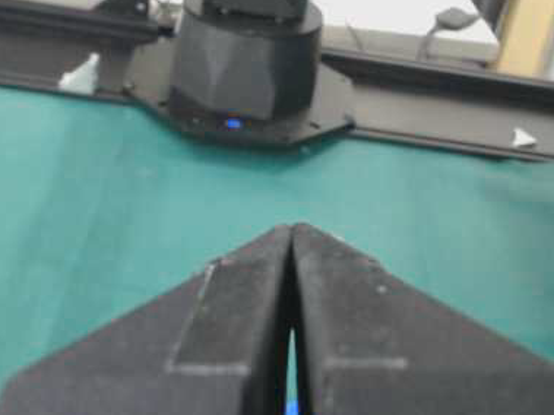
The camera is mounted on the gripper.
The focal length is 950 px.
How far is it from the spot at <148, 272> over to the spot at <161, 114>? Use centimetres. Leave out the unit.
18.1
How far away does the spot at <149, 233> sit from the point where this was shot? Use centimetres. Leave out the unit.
62.9
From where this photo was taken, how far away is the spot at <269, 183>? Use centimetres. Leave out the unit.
70.3
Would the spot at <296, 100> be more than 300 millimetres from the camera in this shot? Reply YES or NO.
YES.
